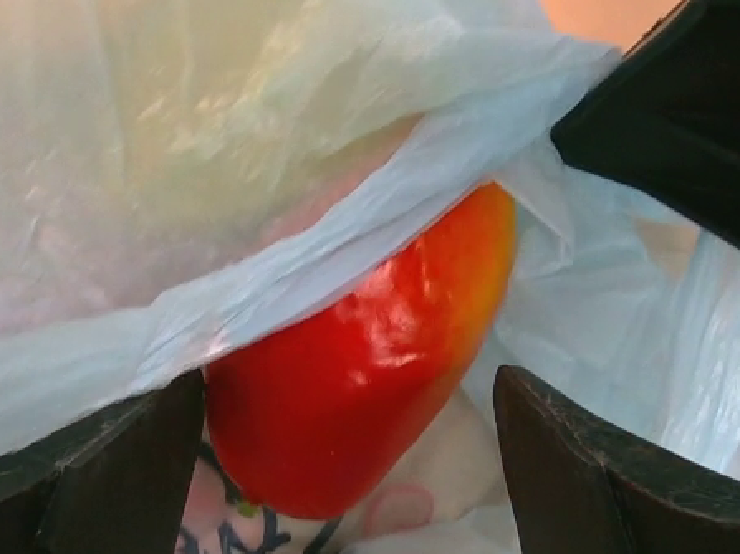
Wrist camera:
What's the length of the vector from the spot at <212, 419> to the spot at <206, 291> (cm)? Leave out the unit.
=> 4.3
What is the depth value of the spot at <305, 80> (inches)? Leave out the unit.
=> 6.6
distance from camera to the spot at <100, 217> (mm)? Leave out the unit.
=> 162
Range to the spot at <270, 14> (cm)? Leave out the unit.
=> 17.9
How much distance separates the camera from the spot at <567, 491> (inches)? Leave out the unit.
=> 3.8
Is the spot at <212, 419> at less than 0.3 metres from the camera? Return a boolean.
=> true
